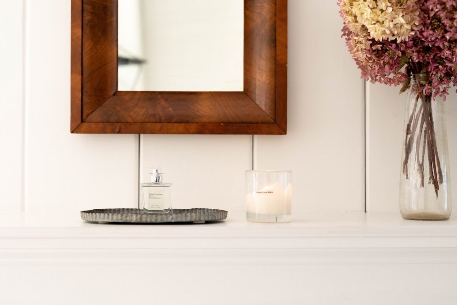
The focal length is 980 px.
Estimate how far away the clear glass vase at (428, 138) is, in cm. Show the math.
Edges: (424, 73), (424, 219)
True size ≈ 27.5 cm
Size in pixels = 219 − 73 = 146 px
Distance = focal length × true size / size in pixels = 980 × 27.5 / 146 = 184.6 cm
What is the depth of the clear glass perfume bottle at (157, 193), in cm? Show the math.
Edges: (156, 168), (156, 213)
True size ≈ 8.5 cm
Size in pixels = 213 − 168 = 45 px
Distance = focal length × true size / size in pixels = 980 × 8.5 / 45 = 185.1 cm
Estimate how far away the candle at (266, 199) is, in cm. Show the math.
Edges: (268, 170), (268, 222)
True size ≈ 9.5 cm
Size in pixels = 222 − 170 = 52 px
Distance = focal length × true size / size in pixels = 980 × 9.5 / 52 = 179.0 cm
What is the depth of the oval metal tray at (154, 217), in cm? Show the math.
Edges: (80, 215), (227, 215)
True size ≈ 26.7 cm
Size in pixels = 227 − 80 = 147 px
Distance = focal length × true size / size in pixels = 980 × 26.7 / 147 = 178.0 cm
